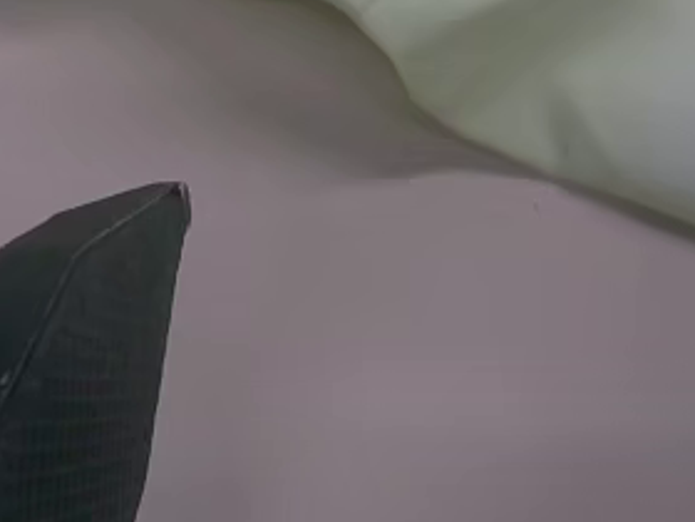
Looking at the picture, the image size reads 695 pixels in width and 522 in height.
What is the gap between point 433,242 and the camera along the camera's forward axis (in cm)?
13.8

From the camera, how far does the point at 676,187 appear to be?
13.0cm

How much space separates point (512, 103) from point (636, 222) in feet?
0.080

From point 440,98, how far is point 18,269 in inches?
3.03

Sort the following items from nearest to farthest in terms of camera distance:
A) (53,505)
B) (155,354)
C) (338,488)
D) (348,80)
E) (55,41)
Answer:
(53,505), (155,354), (338,488), (348,80), (55,41)

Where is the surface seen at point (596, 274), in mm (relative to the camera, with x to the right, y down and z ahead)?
(34, 2, 131)

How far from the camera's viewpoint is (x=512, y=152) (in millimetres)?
140

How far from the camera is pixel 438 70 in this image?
13.5cm

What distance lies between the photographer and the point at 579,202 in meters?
0.136

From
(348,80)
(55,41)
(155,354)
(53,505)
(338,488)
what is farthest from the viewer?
(55,41)

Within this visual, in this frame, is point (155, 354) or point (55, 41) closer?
point (155, 354)

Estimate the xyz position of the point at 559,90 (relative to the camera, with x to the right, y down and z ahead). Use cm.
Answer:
(3.0, -2.4, 13.7)

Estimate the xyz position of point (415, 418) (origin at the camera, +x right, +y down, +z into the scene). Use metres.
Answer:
(0.009, 0.019, 0.123)

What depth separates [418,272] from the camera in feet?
0.447

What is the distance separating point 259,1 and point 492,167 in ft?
0.180

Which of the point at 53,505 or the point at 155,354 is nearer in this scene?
the point at 53,505

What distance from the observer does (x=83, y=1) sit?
0.179m

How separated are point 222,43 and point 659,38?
7.2 centimetres

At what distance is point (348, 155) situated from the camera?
0.148 metres

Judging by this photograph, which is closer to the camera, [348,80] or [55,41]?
[348,80]

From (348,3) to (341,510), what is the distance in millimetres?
66

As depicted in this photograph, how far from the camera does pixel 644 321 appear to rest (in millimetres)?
126
